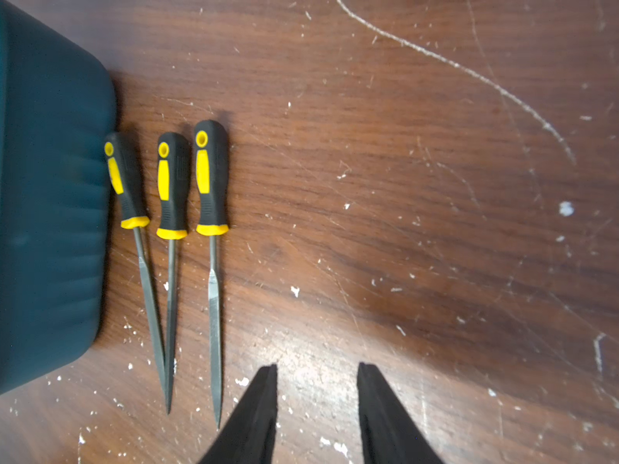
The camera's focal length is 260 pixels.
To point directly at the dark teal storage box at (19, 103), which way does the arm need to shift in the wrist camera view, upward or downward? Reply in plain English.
Move up in the image.
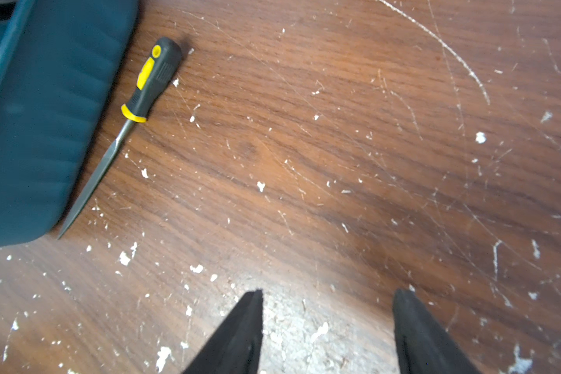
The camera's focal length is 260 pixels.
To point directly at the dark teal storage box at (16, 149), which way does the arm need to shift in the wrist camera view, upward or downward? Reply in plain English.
Move up in the image.
